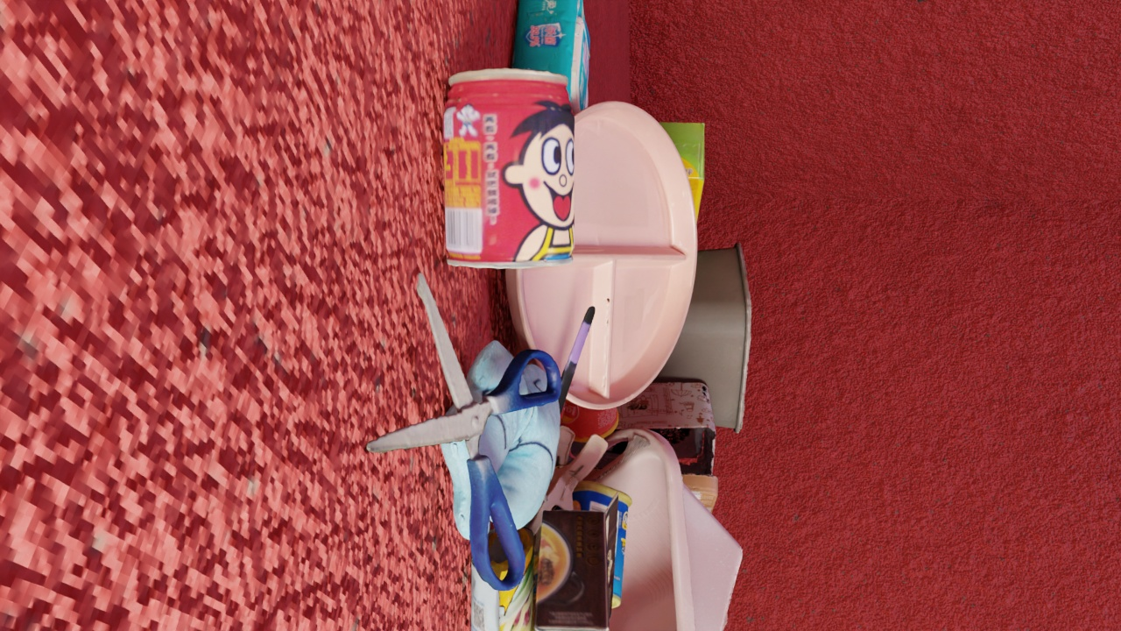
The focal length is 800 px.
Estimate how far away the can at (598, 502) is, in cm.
63.7
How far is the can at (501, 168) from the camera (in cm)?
40.7
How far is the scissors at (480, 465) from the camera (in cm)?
38.5
